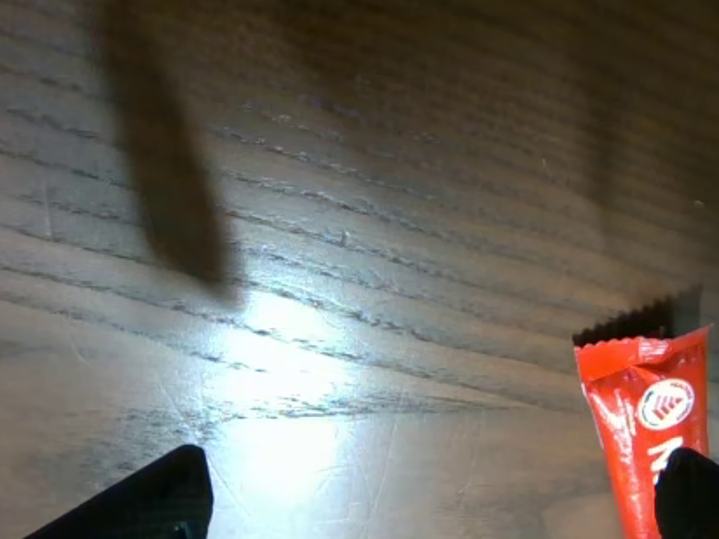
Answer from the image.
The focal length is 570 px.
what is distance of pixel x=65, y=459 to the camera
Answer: 13.5 cm or so.
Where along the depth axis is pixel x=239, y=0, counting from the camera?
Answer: About 9.9 cm from the camera.
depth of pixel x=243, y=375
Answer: Maybe 13.0 cm.
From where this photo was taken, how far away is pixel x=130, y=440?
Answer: Estimated at 13.4 cm.
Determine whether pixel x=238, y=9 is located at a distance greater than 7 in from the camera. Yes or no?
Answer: no
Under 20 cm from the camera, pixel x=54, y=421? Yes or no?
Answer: yes
